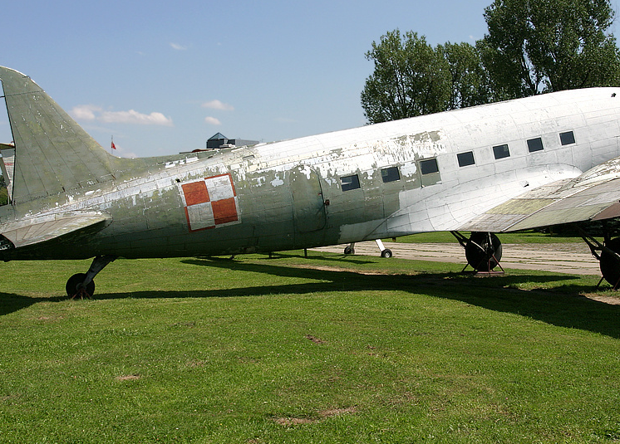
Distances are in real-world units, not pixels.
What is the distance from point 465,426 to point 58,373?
5773 mm

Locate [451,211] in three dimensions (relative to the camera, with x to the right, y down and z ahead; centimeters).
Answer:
(430, -33, 1754)

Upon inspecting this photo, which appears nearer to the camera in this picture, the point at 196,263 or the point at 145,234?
the point at 145,234

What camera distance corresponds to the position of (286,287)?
1811 cm

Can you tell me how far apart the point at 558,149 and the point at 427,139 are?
14.6 feet

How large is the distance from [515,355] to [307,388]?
3636mm

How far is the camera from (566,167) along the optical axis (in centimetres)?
1824

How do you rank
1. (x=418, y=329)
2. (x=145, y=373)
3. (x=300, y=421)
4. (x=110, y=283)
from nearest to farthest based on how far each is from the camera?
(x=300, y=421) < (x=145, y=373) < (x=418, y=329) < (x=110, y=283)

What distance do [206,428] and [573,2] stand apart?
211ft

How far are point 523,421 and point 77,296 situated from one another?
489 inches

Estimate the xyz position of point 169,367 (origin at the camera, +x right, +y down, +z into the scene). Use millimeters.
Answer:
(-2090, 2169, 8907)

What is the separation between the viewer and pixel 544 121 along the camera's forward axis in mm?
18148

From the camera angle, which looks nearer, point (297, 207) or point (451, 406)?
point (451, 406)

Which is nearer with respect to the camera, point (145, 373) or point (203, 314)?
point (145, 373)

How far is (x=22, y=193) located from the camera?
14.8 metres

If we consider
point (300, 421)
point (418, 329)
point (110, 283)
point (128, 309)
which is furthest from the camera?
point (110, 283)

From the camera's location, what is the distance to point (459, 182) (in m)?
17.5

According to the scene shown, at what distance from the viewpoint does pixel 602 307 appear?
13.6 meters

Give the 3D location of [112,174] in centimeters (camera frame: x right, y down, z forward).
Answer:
(-505, -122, 1542)

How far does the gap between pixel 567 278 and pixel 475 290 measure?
411 cm

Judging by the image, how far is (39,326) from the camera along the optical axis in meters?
11.9

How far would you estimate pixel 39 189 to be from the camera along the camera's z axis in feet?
49.1

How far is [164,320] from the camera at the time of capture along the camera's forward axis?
12.4m
